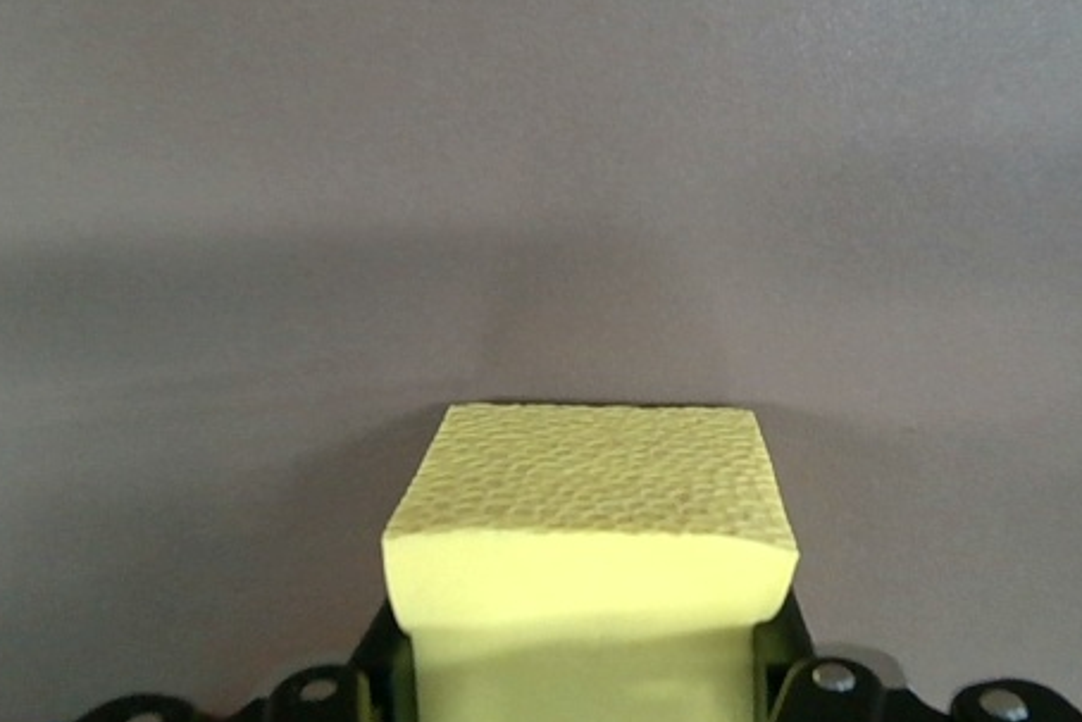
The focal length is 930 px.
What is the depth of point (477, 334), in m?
0.189
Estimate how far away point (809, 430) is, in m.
0.194
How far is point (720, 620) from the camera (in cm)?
12.7
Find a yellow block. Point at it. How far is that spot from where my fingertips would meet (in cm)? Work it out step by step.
Where the fingertips would meet: pixel (595, 597), depth ≈ 16.4 cm
Yellow block: pixel (589, 556), depth ≈ 12.3 cm
Forward = object depth - fingertip depth = 12.3 - 16.4 = -4.1 cm
Right of the fingertips ≈ 0.2 cm
Down from the fingertips ≈ -2.0 cm
Total distance = sqrt(forward^2 + right^2 + down^2) = sqrt((-4.1)^2 + 0.2^2 + (-2.0)^2) = 4.6 cm
